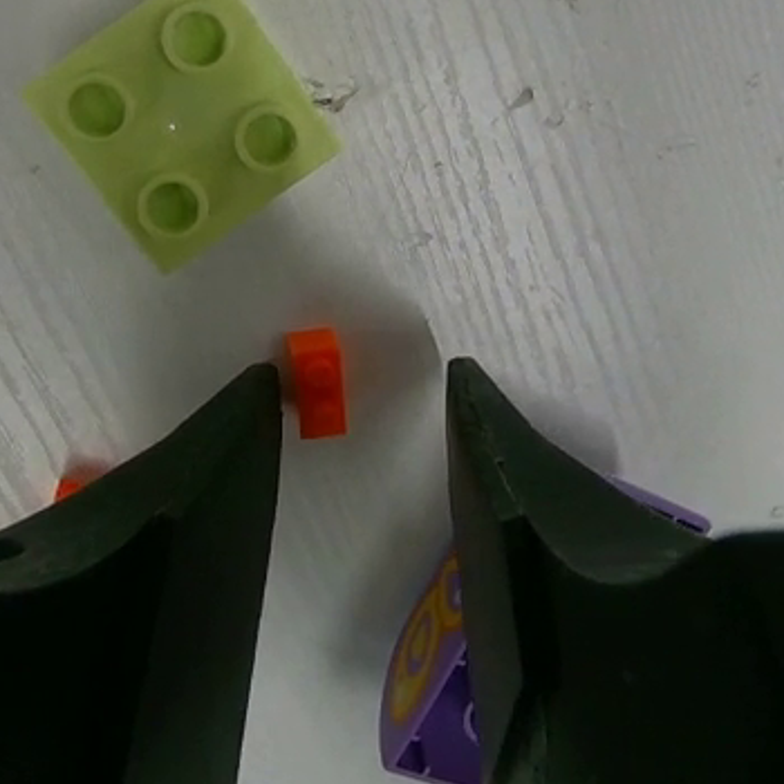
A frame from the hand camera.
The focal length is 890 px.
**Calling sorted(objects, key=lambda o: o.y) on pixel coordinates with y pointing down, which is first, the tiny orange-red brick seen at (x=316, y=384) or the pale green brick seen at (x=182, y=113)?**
the pale green brick

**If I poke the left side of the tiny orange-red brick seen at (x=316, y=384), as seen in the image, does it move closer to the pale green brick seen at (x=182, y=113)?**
no

